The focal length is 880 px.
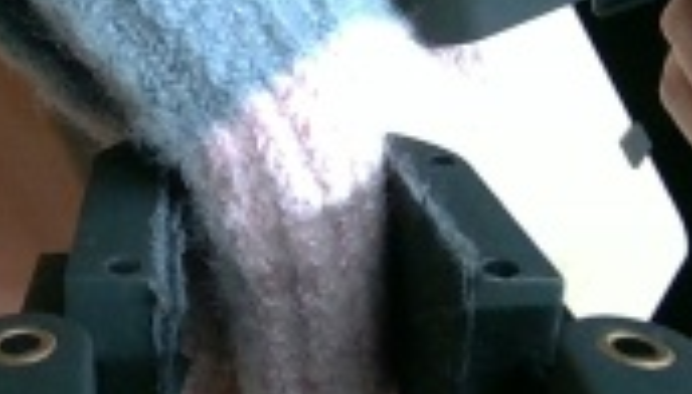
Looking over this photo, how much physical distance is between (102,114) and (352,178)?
2.9 cm

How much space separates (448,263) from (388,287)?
0.018 meters

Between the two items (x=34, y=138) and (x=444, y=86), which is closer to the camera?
(x=444, y=86)

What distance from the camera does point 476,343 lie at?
7.8 cm

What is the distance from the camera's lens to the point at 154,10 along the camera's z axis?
87 mm

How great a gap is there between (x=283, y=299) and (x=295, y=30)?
1.14 inches

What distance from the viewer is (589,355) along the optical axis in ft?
0.240

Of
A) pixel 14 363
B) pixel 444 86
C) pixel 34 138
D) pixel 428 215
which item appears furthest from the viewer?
pixel 34 138

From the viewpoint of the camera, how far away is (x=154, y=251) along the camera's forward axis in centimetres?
8.1

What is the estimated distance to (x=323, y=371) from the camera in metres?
0.096

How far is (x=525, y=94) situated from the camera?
1.779ft

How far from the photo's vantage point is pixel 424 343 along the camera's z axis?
0.088 meters

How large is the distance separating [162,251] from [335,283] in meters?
0.020

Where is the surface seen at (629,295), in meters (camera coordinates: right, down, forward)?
(0.167, 0.059, 0.564)

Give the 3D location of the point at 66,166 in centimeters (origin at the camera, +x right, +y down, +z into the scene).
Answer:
(-5.9, -0.6, 17.9)

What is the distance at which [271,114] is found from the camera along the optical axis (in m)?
0.092

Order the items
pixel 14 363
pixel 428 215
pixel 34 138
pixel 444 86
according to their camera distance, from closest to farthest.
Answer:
pixel 14 363 < pixel 428 215 < pixel 444 86 < pixel 34 138

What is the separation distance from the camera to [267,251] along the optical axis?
9.2 centimetres

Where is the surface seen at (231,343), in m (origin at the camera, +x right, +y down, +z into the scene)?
(-0.013, 0.016, 0.097)

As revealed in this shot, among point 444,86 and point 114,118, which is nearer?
point 114,118

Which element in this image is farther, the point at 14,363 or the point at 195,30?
the point at 195,30

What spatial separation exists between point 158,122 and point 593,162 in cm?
52.7
